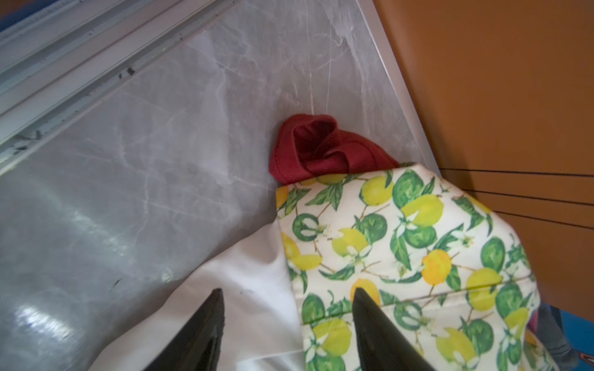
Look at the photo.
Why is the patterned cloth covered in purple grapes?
It isn't covered in grapes; its print shows yellow and green fruit with leaves.
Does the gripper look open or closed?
It looks open.
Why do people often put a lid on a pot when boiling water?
A lid traps heat, so the water boils faster and uses less energy.
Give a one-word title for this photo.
Fabrics
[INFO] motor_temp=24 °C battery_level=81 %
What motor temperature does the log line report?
The log line reports a motor temperature of 24 °C.
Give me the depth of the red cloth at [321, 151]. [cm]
16.0 centimetres
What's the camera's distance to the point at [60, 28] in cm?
12.8 centimetres
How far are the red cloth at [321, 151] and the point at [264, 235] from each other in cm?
7.4 centimetres
